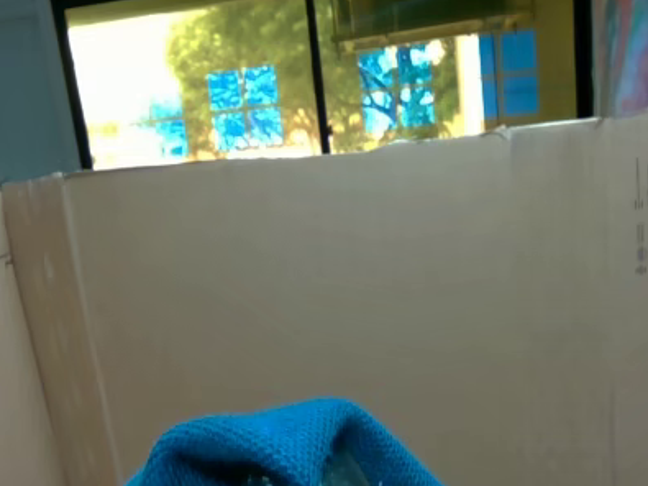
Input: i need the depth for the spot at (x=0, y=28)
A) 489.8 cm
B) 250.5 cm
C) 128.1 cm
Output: B
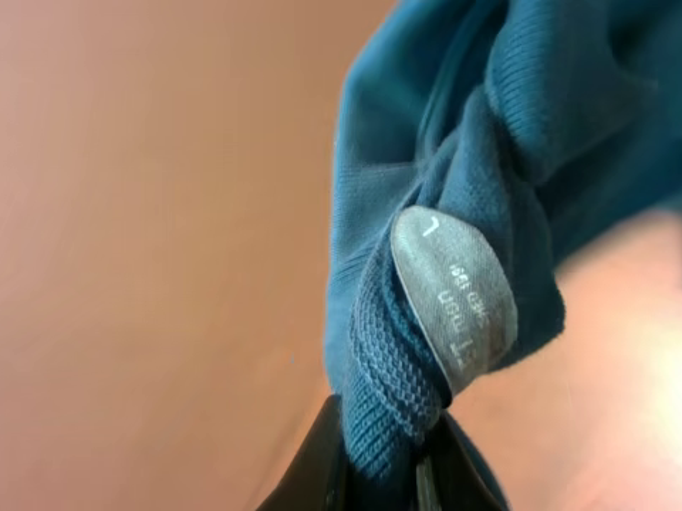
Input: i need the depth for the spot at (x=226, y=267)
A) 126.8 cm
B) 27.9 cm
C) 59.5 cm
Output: C
